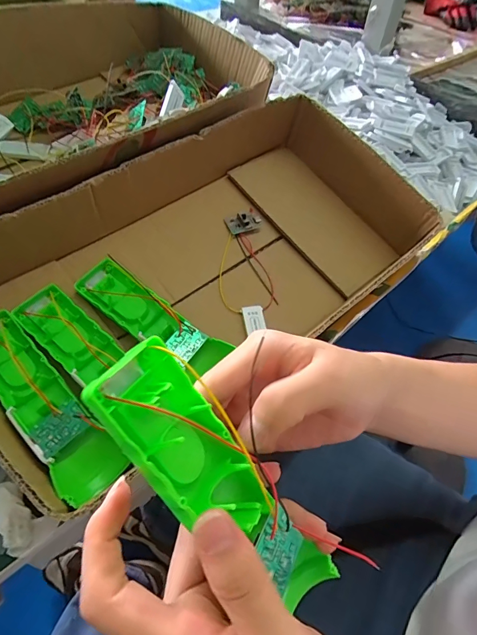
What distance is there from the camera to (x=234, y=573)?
14.3 cm

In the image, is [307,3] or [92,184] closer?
[92,184]

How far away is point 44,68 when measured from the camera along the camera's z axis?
0.49 metres

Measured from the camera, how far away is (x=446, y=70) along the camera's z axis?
0.91 metres

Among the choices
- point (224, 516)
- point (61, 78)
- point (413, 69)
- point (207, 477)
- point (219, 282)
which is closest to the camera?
point (224, 516)

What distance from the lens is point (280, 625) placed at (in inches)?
5.49

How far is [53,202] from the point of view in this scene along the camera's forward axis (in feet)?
1.04

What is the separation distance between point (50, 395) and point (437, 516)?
0.41 metres

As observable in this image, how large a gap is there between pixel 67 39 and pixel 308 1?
74.4cm

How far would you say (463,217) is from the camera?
0.46 meters

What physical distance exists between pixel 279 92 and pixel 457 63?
2.020 feet

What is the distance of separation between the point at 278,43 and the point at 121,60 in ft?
1.17

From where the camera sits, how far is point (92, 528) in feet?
0.49

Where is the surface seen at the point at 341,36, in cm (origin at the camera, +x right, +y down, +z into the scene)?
(18.7, -51.2, 69.5)

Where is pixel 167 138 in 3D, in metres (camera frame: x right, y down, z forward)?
(-0.067, -0.170, 0.362)

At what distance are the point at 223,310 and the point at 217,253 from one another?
0.225ft

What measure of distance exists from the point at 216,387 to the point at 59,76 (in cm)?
52.6

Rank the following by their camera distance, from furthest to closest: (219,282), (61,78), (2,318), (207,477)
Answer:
(61,78)
(219,282)
(2,318)
(207,477)

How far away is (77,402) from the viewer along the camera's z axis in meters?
0.28

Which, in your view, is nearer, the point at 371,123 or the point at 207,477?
the point at 207,477

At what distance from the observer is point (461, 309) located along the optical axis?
4.802ft

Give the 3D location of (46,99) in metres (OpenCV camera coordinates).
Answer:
(-0.219, -0.248, 0.436)

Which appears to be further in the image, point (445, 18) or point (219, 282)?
point (445, 18)
